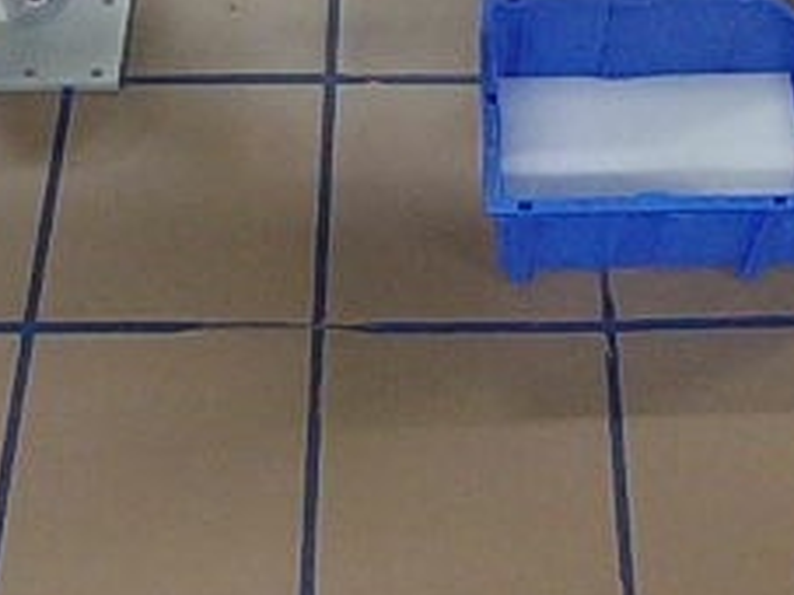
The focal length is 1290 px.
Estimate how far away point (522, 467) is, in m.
1.003
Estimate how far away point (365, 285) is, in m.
1.081
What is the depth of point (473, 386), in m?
1.034
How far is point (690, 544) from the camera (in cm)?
97.2
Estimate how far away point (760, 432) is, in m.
1.014
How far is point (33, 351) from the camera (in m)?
1.056
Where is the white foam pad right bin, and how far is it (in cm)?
(592, 134), 111.6 cm
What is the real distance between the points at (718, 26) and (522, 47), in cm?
16.6
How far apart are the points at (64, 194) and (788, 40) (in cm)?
64.0
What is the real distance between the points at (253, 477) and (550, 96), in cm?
40.7
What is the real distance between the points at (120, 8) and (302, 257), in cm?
31.5
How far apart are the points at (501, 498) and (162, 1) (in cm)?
56.3
